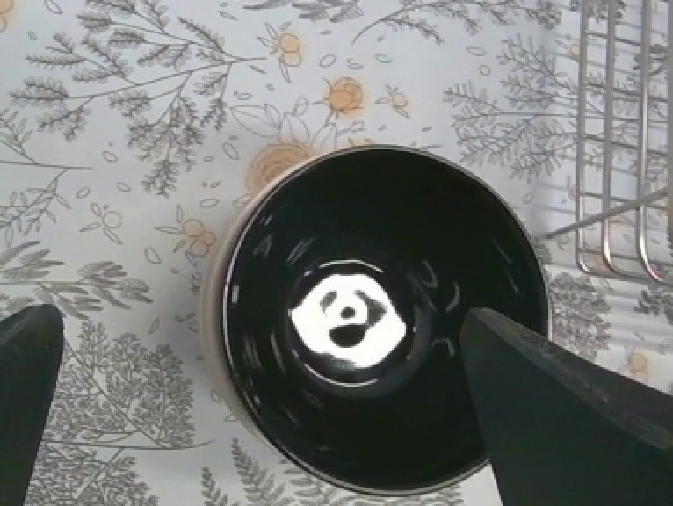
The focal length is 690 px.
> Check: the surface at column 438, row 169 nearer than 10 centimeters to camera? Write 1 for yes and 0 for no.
0
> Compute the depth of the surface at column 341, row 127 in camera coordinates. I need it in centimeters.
Its depth is about 34.7 centimeters.
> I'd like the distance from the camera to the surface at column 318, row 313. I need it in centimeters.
Its depth is about 26.7 centimeters.
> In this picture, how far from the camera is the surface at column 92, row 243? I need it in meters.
0.298 meters, roughly.
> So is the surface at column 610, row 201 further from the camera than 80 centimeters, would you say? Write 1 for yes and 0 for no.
0
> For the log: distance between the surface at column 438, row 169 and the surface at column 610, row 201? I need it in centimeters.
Roughly 19.3 centimeters.
